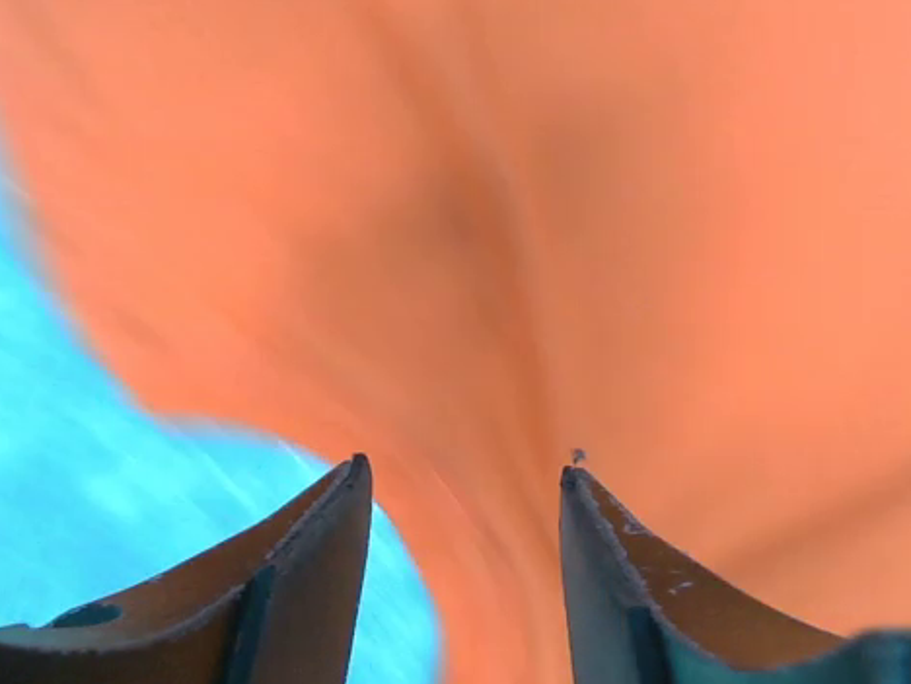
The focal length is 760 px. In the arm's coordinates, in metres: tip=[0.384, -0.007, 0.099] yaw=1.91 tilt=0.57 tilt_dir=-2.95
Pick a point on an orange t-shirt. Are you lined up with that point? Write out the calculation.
Orange t-shirt: pixel (692, 211)
Going straight down, the gripper lands at: (450, 353)
Error right in the image ≈ 0.073 m
Error up in the image ≈ 0.043 m
Image right, in the arm's axes = (cos(yaw), sin(yaw)) = (cos(1.91), sin(1.91)) = (-0.333, 0.943)
Image up, in the arm's axes = (-sin(yaw), cos(yaw)) = (-0.943, -0.333)
Move = error right × image right + error up × image up = 0.073 × (-0.333, 0.943) + 0.043 × (-0.943, -0.333) = (-0.065, 0.055) m
Goal = tip + move = (0.384, -0.007) + (-0.065, 0.055) = (0.319, 0.048) m
Length of the move = √((-0.065)² + 0.055²) = 0.085 m
Lined up (within 0.02 m)? 0.085 ≥ 0.02, so no
